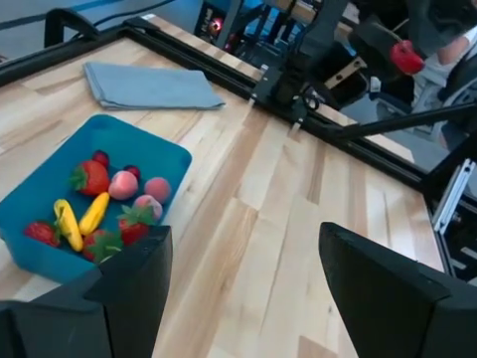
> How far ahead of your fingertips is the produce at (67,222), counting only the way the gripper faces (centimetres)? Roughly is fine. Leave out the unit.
19
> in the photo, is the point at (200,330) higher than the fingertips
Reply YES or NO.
NO.
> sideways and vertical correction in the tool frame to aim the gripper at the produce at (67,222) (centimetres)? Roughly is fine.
left by 16, down by 9
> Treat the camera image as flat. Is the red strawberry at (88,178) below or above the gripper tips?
Above.
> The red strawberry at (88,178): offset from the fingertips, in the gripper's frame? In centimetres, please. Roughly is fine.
left by 15, down by 6, forward by 24
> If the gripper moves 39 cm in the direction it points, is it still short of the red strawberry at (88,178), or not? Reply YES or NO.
NO.
